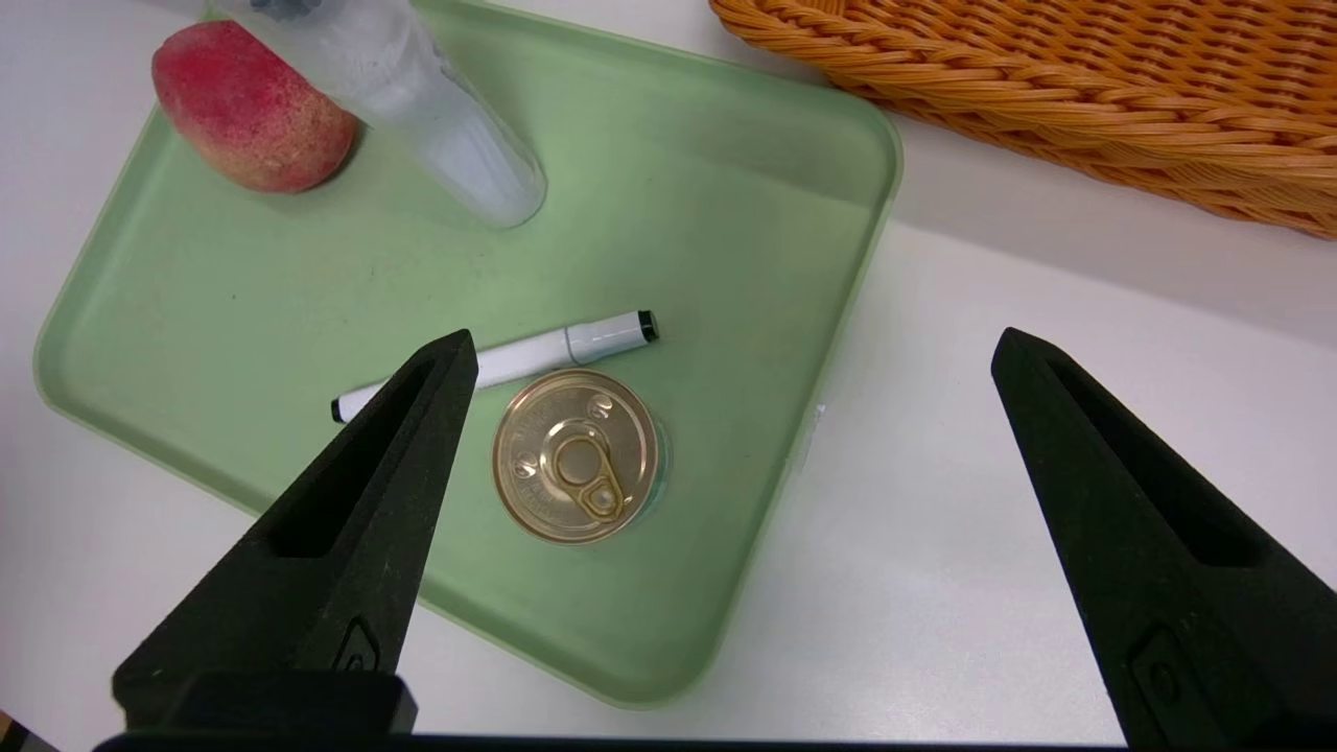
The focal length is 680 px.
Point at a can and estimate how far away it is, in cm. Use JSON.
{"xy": [578, 445], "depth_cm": 26.0}
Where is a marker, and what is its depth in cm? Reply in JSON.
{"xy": [582, 343], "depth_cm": 28.6}
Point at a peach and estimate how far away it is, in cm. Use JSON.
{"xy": [266, 128], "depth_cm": 29.3}
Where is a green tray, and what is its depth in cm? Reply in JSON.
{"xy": [248, 301], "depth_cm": 34.1}
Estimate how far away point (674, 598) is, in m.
0.275
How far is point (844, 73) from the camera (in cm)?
21.9
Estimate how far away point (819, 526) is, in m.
0.271
